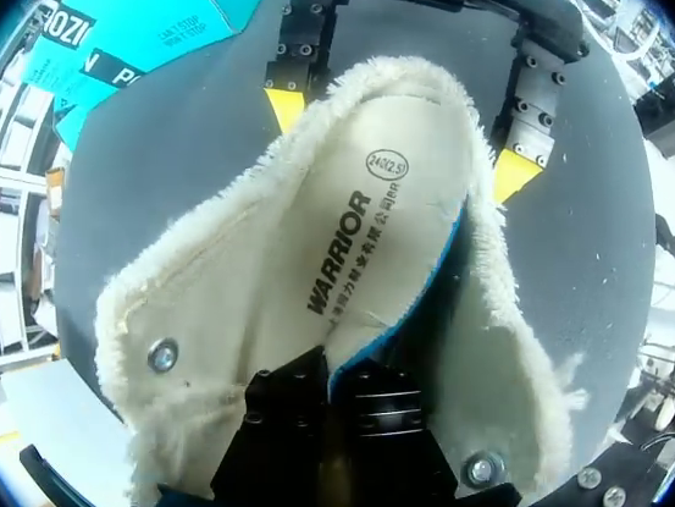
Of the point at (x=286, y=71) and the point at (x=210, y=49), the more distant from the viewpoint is the point at (x=210, y=49).
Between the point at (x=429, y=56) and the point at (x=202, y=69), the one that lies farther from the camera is the point at (x=202, y=69).
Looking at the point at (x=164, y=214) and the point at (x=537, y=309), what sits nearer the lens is the point at (x=537, y=309).
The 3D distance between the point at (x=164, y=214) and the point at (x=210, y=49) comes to 0.151 metres.
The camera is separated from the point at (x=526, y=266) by 0.110 metres.
